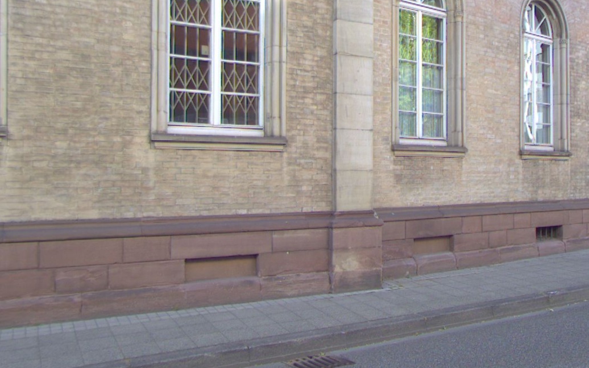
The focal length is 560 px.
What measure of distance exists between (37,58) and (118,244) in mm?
1928

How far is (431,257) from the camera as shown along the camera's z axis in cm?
807

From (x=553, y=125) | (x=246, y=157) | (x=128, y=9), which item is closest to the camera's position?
(x=128, y=9)

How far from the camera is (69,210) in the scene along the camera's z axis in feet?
18.9

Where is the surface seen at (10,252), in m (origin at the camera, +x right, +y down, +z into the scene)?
(-2.65, 0.62, 5.51)

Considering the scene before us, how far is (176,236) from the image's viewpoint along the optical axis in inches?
241

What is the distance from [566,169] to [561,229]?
112 centimetres

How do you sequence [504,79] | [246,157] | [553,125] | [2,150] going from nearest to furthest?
1. [2,150]
2. [246,157]
3. [504,79]
4. [553,125]

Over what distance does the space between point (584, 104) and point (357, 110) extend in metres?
6.16

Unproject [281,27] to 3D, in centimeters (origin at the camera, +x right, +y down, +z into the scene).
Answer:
(-14, -180, 663)

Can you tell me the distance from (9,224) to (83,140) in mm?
1003

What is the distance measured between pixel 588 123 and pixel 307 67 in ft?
22.6

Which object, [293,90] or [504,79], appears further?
[504,79]

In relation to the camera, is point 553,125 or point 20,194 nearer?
point 20,194

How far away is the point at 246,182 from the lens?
21.3 ft

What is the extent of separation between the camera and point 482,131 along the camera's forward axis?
890 cm

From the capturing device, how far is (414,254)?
8003 millimetres

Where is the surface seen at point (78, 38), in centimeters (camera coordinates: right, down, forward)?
(-216, -141, 575)

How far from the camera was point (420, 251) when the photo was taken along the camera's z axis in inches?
316

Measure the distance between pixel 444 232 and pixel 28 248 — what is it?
5.59m

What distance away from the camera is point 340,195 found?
691 centimetres

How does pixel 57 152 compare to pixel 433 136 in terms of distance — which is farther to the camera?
pixel 433 136

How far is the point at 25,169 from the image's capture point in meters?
5.61
